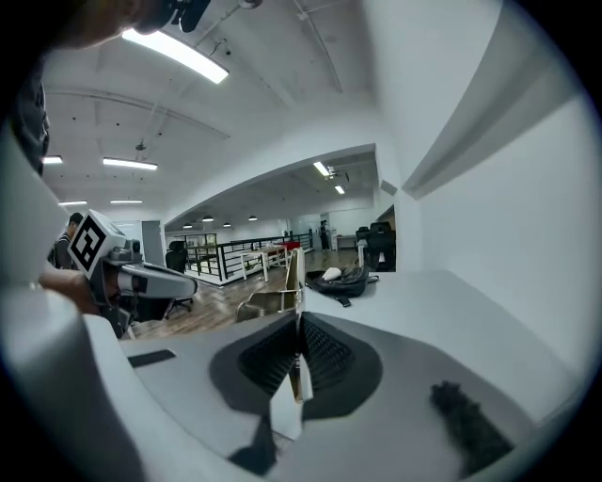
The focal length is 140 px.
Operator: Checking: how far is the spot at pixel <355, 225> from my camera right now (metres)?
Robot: It's 5.303 metres away.
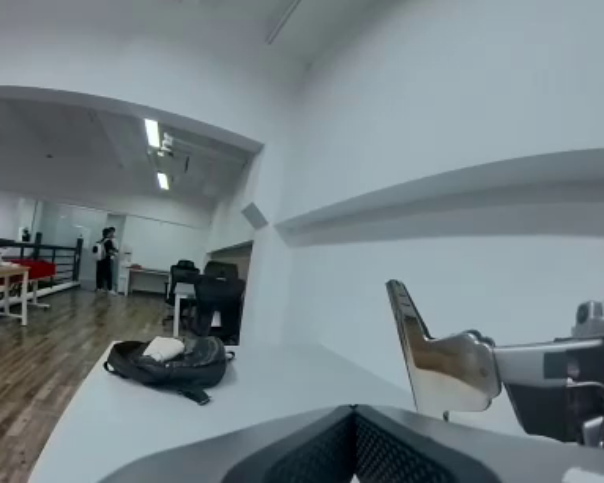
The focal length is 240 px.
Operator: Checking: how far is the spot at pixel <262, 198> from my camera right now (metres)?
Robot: It's 1.932 metres away.
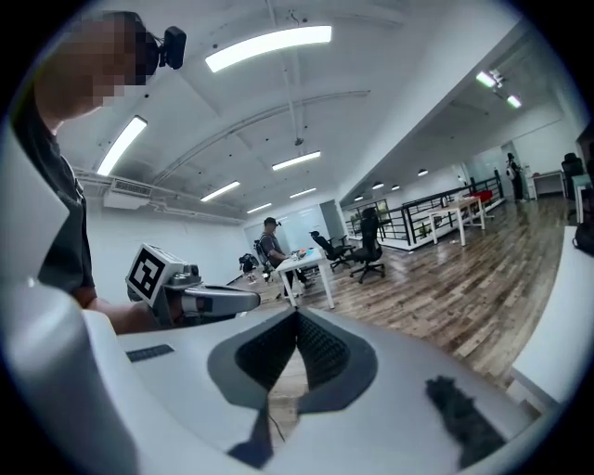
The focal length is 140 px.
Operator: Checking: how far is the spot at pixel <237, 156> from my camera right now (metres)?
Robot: It's 3.238 metres away.
